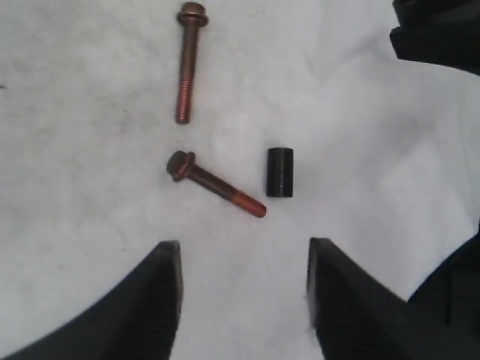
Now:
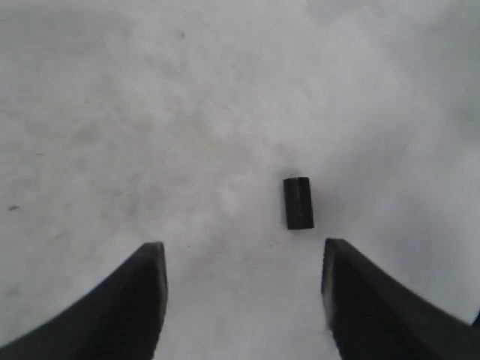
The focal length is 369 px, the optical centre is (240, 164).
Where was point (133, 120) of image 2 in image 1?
[157, 50]
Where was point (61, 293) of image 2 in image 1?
[55, 194]
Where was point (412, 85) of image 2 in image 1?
[397, 96]
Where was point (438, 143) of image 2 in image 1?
[407, 151]
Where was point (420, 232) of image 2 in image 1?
[380, 222]
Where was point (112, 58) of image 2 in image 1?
out of view
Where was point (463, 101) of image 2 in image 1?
[433, 122]
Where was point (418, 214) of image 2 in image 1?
[381, 207]
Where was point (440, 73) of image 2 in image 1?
[420, 93]
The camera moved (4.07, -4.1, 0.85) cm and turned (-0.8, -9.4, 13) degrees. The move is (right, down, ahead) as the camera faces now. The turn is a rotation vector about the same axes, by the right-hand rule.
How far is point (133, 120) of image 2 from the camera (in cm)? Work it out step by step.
Same point in image 1: (157, 50)
Lens distortion: small
Without the rotation = (157, 50) rotated by (0.8, 9.4, -13) degrees = (195, 62)
Parallax in x = 195 - 133 = 62 px
Pixels from centre = 195 - 240 = -45 px
Depth = (focal length * move right - pixels from centre * move ahead) / parallax = (369 * 4.07 - (-45) * 0.85) / 62 = (1501.83 - (-38.25)) / 62 = 1540.08 / 62 = 24.8 cm
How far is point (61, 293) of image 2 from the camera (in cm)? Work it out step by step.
Same point in image 1: (55, 194)
Lens distortion: small
Without the rotation = (55, 194) rotated by (0.8, 9.4, -13) degrees = (135, 219)
Parallax in x = 135 - 61 = 74 px
Pixels from centre = 135 - 240 = -105 px
Depth = (focal length * move right - pixels from centre * move ahead) / parallax = (369 * 4.07 - (-105) * 0.85) / 74 = (1501.83 - (-89.25)) / 74 = 1591.08 / 74 = 21.5 cm
